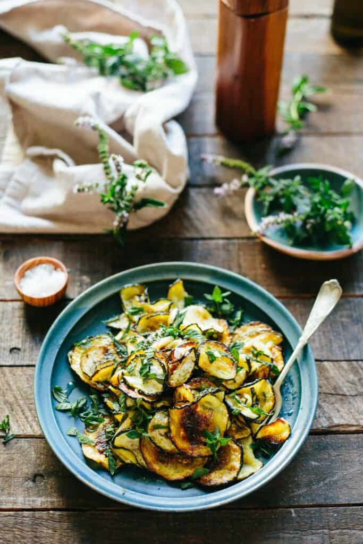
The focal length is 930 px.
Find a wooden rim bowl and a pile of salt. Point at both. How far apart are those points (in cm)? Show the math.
Wooden rim bowl: at (40, 298), depth ≈ 98.5 cm
Pile of salt: at (42, 280), depth ≈ 100.2 cm
Difference in the image plane ≈ 1.9 cm
Depth difference = 100.2 − 98.5 = 1.7 cm
Total distance = √(difference in the image plane² + depth difference²) = √(1.9² + 1.7²) = 2.5 cm
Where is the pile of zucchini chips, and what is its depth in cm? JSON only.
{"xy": [181, 389], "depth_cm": 84.8}
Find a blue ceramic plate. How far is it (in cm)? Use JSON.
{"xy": [91, 323], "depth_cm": 96.0}
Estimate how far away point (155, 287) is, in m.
0.986
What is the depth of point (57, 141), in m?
1.134
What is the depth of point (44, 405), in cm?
88.7
